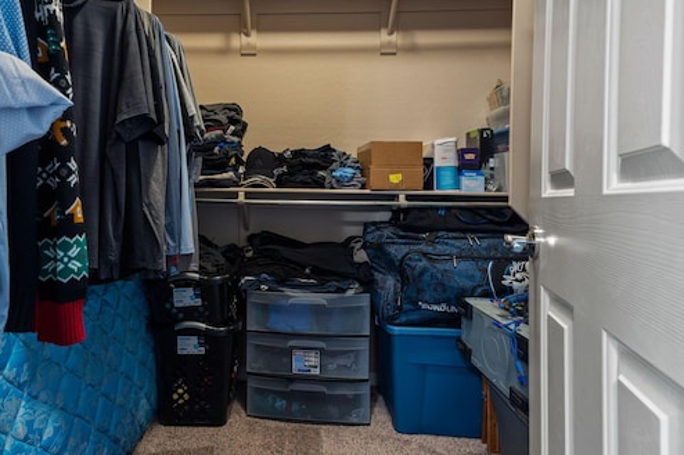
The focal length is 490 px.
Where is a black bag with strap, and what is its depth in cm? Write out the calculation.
Pixel: (460, 219)
Edge pixels: (391, 217), (525, 221)
Span in pixels = sqrt((525 - 391)^2 + (221 - 217)^2) = 134 px
Actual span ≈ 62.5 cm
Distance from the camera = focal length * actual span / span in pixels = 490 * 62.5 / 134 = 228.5 cm
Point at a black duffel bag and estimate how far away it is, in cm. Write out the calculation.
Pixel: (438, 273)
Edge pixels: (373, 275), (526, 270)
Span in pixels = sqrt((526 - 373)^2 + (275 - 270)^2) = 153 px
Actual span ≈ 66.9 cm
Distance from the camera = focal length * actual span / span in pixels = 490 * 66.9 / 153 = 214.3 cm
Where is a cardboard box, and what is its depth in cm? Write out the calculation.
Pixel: (391, 154)
Edge pixels: (357, 154), (421, 154)
Span in pixels = 421 - 357 = 64 px
Actual span ≈ 28.9 cm
Distance from the camera = focal length * actual span / span in pixels = 490 * 28.9 / 64 = 221.3 cm
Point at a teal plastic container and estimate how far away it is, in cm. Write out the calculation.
Pixel: (428, 382)
Edge pixels: (385, 325), (474, 437)
Span in pixels = sqrt((474 - 385)^2 + (437 - 325)^2) = 143 px
Actual span ≈ 61.3 cm
Distance from the camera = focal length * actual span / span in pixels = 490 * 61.3 / 143 = 210.0 cm
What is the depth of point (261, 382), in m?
2.239
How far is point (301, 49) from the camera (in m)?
2.591
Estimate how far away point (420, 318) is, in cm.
215.1
